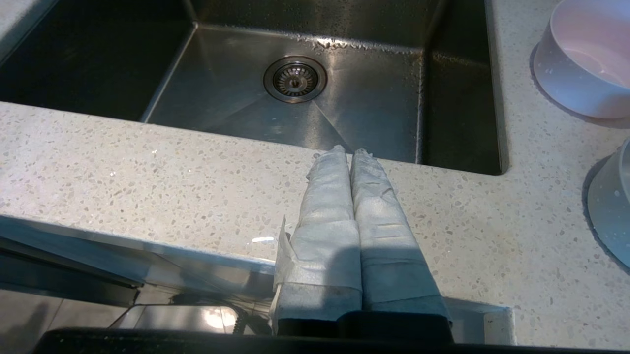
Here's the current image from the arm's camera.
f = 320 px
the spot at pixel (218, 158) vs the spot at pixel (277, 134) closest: The spot at pixel (218, 158)
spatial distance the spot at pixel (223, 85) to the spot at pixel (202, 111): 7.0 cm
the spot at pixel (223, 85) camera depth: 60.7 cm
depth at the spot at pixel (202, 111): 58.0 cm
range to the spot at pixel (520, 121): 28.4 cm
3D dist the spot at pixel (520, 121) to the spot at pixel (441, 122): 18.2 cm
